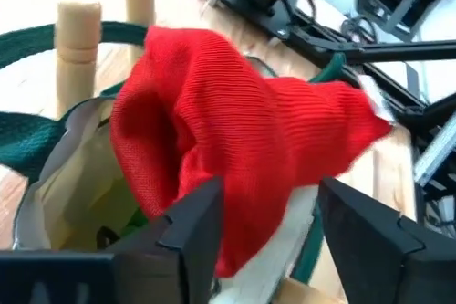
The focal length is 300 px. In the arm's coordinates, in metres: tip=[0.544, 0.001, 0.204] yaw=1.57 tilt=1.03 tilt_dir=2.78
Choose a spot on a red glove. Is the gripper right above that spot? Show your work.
Red glove: pixel (224, 149)
Where the gripper would land: (270, 194)
Error right in the image ~ -0.020 m
Error up in the image ~ 0.013 m
Image right, in the arm's axes = (cos(yaw), sin(yaw)) = (cos(1.57), sin(1.57)) = (0.001, 1.000)
Image up, in the arm's axes = (-sin(yaw), cos(yaw)) = (-1.000, 0.001)
Move = error right * image right + error up * image up = -0.020 * (0.001, 1.000) + 0.013 * (-1.000, 0.001) = (-0.013, -0.020) m
Goal = tip + move = (0.544, 0.001) + (-0.013, -0.020) = (0.531, -0.019) m
Distance to move = sqrt((-0.013)**2 + (-0.020)**2) = 0.024 m
Lined up (within 0.02 m)? 0.024 >= 0.02, so no
